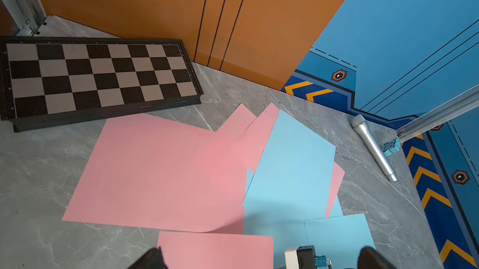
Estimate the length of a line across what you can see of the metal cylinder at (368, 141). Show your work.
Physical span ≈ 23.4 cm
Edges: (355, 116), (391, 181)
Span in the image = √((391 − 355)² + (181 − 116)²) = 74 px
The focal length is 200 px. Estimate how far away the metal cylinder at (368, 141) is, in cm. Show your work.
Distance from the camera = focal length × physical span / span in the image = 200 × 23.4 / 74 = 63.2 cm
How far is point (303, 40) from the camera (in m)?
0.519
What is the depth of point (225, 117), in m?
0.516
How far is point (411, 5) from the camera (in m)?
0.453
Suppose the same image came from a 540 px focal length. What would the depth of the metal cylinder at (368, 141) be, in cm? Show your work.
Distance from the camera = focal length × physical span / span in the image = 540 × 23.4 / 74 = 170.8 cm
